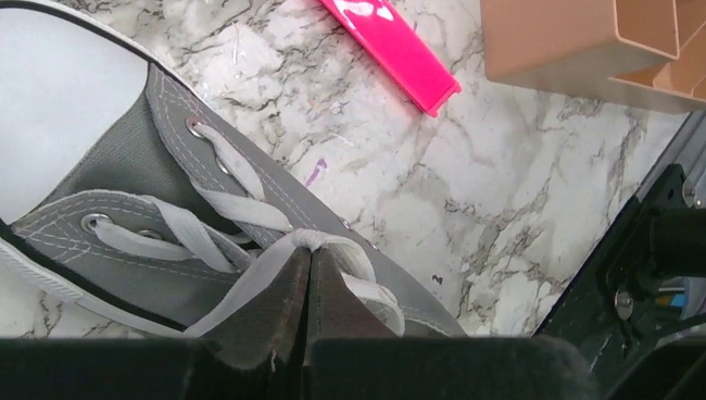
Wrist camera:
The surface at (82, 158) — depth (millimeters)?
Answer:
141 mm
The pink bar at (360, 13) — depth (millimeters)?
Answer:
250 mm
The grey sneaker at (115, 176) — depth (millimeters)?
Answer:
147 mm
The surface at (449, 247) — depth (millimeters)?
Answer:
302 mm
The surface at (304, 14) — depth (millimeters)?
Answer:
247 mm
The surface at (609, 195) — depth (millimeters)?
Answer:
427 mm
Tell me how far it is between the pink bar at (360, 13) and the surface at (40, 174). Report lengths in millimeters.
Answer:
174 mm
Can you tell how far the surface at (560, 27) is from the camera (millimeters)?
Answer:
289 mm
